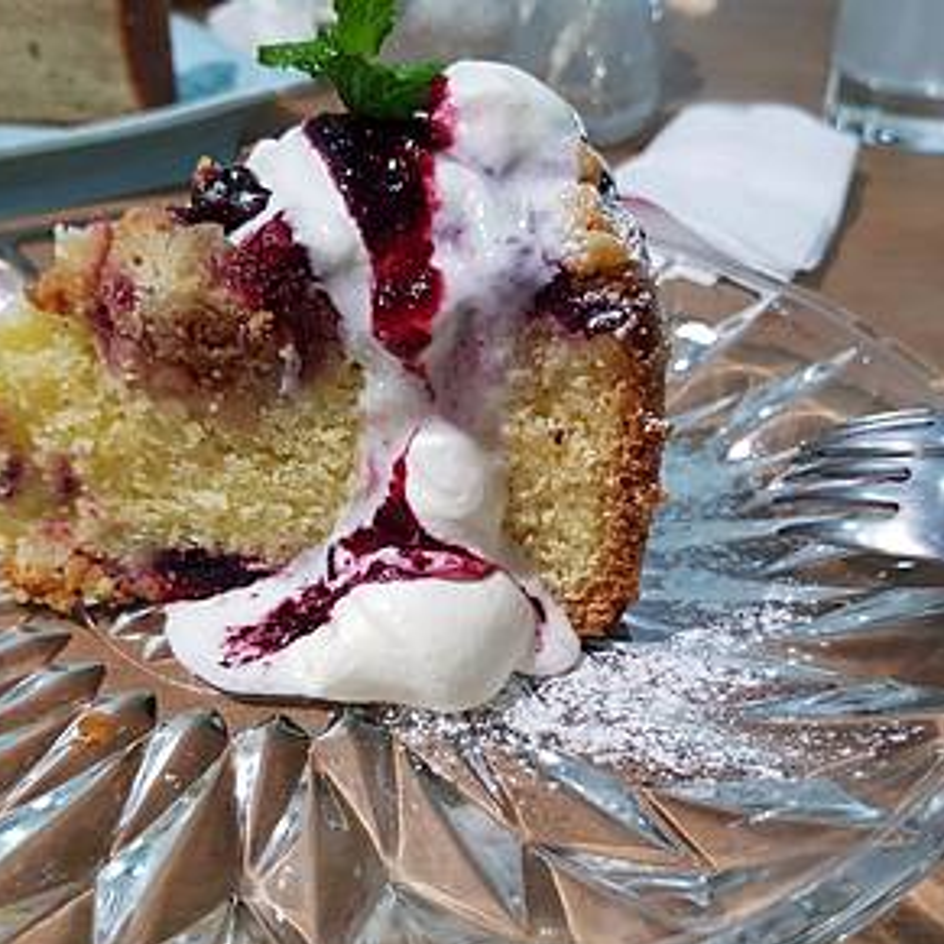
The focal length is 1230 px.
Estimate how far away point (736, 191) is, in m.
0.32
